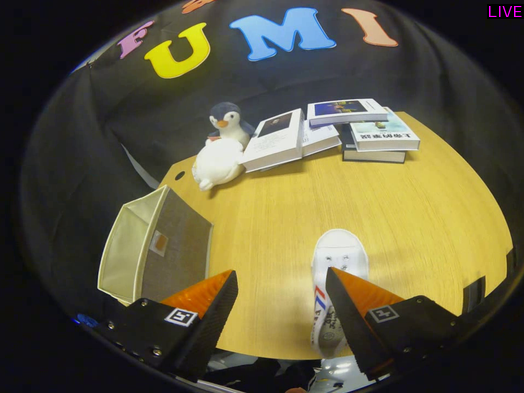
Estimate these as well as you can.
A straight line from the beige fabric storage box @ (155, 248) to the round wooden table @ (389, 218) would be 42.7 cm long.
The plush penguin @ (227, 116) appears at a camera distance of 50.8 cm.
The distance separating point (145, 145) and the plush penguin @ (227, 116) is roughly 74.1 cm.
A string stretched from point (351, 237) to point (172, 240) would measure 30.9 cm.
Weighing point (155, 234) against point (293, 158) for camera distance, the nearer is point (155, 234).
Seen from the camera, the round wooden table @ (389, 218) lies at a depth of 28.1 cm.
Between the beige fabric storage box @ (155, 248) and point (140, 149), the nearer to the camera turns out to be the beige fabric storage box @ (155, 248).
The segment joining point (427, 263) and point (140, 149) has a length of 139.9 cm.
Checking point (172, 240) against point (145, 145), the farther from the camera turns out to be point (145, 145).
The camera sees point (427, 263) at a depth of 18.8 cm.
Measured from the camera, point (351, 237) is 24.8 cm away.
